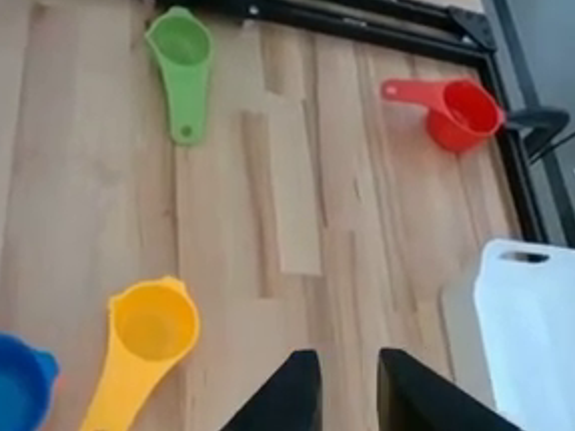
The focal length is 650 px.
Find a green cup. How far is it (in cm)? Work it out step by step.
Position in the image: (181, 41)
Edge pixels: (171, 8), (203, 137)
Apparent size = √((203 − 171)² + (137 − 8)²) = 133 px
Real size ≈ 13.0 cm
Depth = focal length × real size / apparent size = 650 × 13.0 / 133 = 63.5 cm
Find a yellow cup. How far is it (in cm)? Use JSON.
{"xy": [153, 319], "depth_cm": 49.8}
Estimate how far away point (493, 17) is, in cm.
242.6
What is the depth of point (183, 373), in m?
0.51
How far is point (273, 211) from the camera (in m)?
0.61
